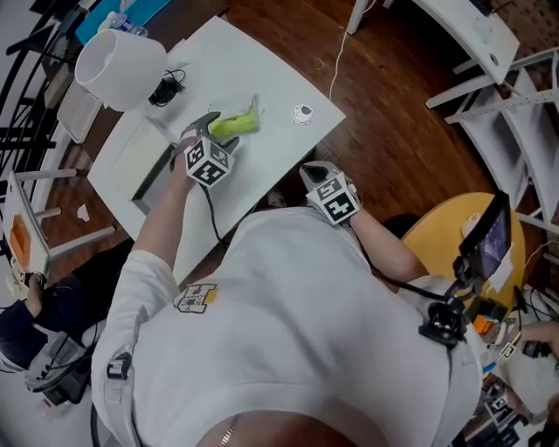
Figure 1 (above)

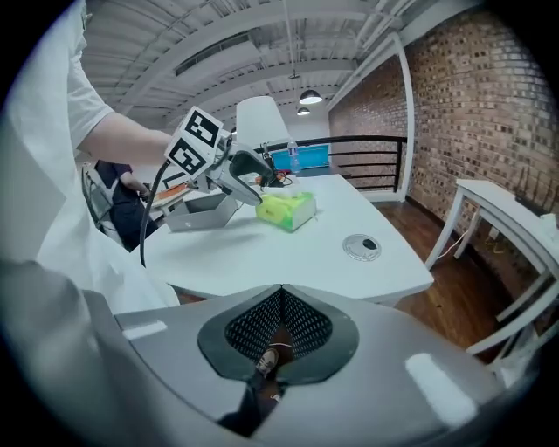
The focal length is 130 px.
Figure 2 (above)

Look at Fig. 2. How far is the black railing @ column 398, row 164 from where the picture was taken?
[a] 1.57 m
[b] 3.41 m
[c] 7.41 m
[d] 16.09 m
a
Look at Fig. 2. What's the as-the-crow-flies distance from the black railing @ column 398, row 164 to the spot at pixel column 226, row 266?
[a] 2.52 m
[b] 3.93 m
a
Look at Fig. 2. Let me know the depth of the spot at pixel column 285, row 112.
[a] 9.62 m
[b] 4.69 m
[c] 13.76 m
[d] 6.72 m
b
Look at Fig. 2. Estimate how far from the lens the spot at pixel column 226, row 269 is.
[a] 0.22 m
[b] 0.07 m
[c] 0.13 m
a
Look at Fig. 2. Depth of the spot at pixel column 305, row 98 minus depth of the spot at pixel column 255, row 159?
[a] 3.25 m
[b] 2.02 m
b
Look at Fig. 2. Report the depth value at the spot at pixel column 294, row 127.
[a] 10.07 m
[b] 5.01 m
b
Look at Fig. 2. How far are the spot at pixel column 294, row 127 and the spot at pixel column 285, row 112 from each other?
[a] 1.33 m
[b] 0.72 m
b
